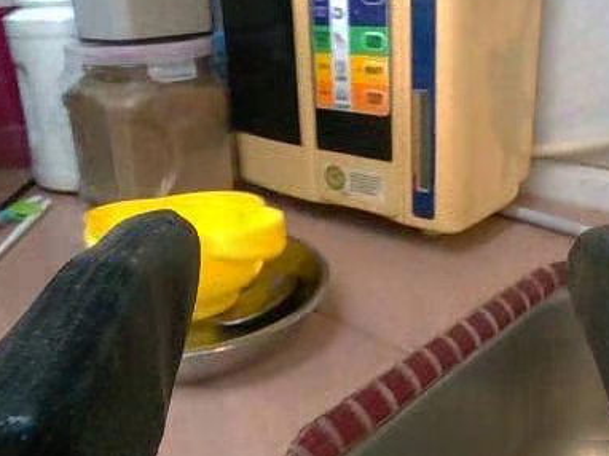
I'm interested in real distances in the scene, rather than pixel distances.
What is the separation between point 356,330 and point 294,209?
0.619ft

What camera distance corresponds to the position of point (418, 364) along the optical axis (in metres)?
0.330

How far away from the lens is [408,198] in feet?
1.414

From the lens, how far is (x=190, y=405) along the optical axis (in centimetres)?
30.4

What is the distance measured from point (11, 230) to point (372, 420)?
1.201ft

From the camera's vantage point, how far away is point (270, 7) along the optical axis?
46.8 cm

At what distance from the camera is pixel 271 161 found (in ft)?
1.694

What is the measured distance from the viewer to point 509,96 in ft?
1.423

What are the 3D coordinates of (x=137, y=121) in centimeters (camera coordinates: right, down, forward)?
(-12.4, -7.9, 47.6)

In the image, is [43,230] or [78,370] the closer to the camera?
[78,370]

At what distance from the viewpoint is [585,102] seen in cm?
48.5

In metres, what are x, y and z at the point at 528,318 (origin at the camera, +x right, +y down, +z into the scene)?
(0.138, 0.055, 0.391)

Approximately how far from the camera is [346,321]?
1.209 feet

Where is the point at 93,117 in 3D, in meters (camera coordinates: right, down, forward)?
(-0.163, -0.085, 0.493)

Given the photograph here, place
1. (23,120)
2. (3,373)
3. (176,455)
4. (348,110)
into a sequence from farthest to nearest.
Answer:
(23,120)
(348,110)
(176,455)
(3,373)

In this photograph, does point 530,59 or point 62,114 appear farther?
point 62,114

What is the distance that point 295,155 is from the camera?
0.492 metres

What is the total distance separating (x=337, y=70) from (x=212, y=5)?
5.77 inches

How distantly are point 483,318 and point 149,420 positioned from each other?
315mm

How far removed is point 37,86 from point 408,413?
1.466 feet

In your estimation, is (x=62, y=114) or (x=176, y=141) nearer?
(x=176, y=141)

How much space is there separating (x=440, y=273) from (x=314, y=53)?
0.176 metres

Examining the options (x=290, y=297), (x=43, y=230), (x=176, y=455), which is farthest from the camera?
(x=43, y=230)
